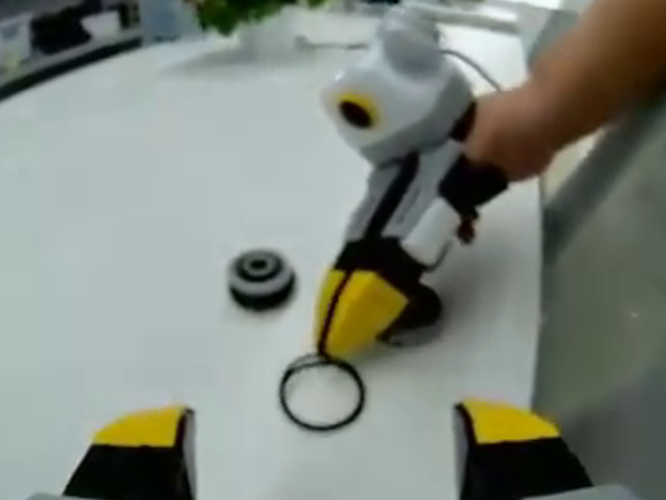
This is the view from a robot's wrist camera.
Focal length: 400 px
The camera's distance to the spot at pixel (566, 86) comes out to 8.3 inches.
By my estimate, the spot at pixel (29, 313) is 9.0 inches from the camera.
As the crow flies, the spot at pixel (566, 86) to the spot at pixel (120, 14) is 113.8 inches.
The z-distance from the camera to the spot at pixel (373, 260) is 8.5 inches.
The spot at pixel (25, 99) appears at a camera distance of 28.7 inches.
